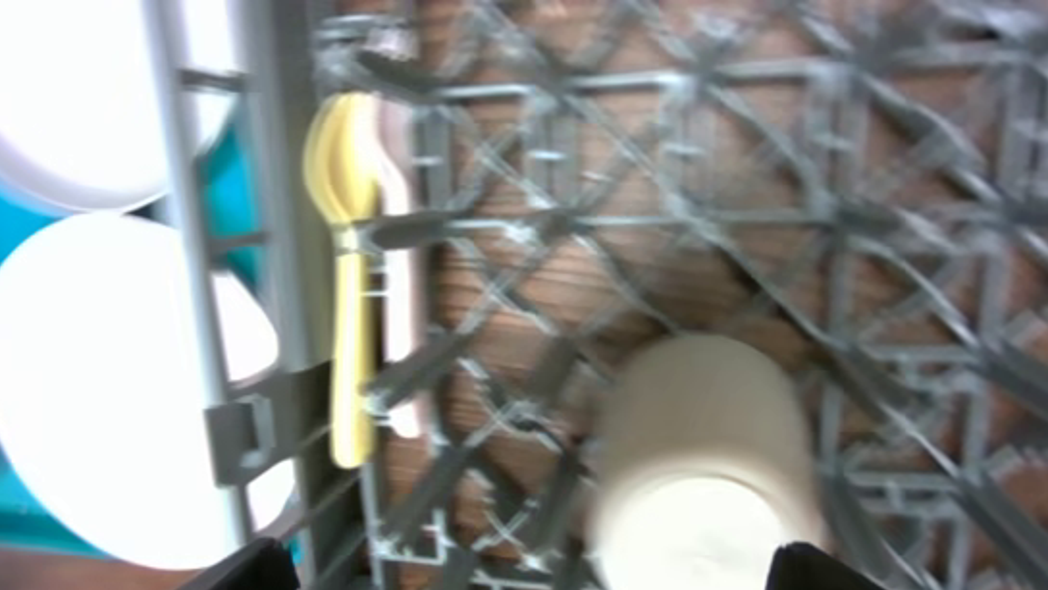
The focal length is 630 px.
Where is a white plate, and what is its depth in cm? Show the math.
Location: (87, 346)
Edges: (64, 220), (127, 560)
Size in pixels = sqrt((127 - 64)**2 + (560 - 220)**2) = 346 px
Real size ~ 18.2 cm
Depth = focal length * real size / size in pixels = 630 * 18.2 / 346 = 33.1 cm
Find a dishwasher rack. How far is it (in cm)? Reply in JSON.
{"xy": [1008, 143], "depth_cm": 21.3}
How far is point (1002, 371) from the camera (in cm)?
21.0
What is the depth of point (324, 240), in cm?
25.4
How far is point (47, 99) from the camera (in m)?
0.300
